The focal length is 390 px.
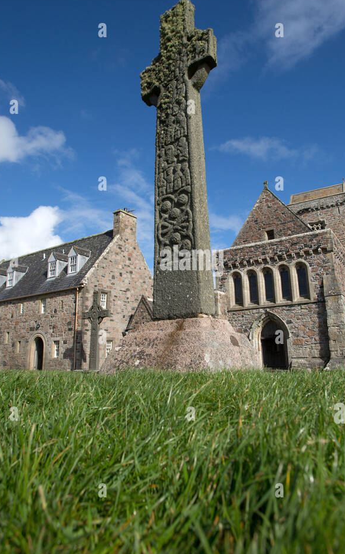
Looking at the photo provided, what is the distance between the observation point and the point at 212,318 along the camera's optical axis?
5.92 metres

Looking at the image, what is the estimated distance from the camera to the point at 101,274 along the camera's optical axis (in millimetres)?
24789

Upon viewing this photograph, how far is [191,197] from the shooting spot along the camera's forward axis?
21.0 ft

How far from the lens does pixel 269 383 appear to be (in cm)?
368

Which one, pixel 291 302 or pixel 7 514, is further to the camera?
pixel 291 302

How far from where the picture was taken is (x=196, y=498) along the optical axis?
1.51 m

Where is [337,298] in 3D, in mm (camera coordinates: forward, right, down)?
(18650, 8143, 1084)

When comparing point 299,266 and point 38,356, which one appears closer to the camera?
point 299,266

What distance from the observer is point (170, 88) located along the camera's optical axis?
23.3 feet

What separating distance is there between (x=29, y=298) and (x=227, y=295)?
13899 millimetres

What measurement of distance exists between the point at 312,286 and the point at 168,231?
15.1 meters

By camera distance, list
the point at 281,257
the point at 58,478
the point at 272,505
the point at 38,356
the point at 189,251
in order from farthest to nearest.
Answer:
1. the point at 38,356
2. the point at 281,257
3. the point at 189,251
4. the point at 58,478
5. the point at 272,505

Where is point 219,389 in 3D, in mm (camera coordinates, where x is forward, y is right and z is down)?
(3222, 400, 947)

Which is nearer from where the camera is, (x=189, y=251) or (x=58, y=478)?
(x=58, y=478)

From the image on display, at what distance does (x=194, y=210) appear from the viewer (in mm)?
6334

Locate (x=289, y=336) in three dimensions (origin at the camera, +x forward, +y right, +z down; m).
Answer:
(20.05, 6.20, 3.15)

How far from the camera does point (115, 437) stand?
6.92ft

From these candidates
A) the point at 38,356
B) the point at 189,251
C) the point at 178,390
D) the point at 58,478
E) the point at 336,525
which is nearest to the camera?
the point at 336,525

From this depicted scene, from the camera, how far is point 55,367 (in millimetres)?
23761

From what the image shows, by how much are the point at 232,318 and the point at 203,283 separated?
17388mm

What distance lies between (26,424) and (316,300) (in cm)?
1916

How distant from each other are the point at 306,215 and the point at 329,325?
20828 millimetres

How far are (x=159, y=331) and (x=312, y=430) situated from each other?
13.3ft
